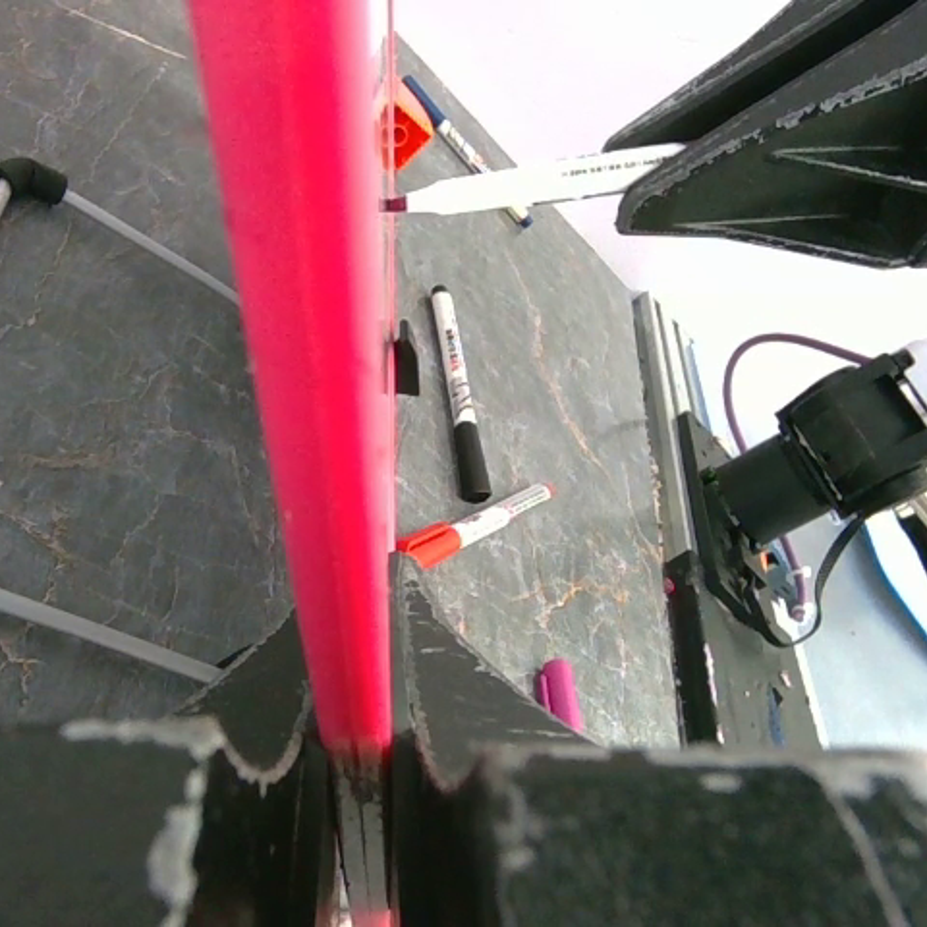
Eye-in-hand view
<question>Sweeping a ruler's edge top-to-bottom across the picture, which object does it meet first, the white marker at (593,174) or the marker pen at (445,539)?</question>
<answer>the white marker</answer>
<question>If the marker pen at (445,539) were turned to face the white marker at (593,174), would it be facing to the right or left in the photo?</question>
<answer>right</answer>
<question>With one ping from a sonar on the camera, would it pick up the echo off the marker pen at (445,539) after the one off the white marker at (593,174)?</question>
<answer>yes</answer>
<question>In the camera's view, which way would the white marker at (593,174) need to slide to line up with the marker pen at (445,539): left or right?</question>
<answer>left</answer>
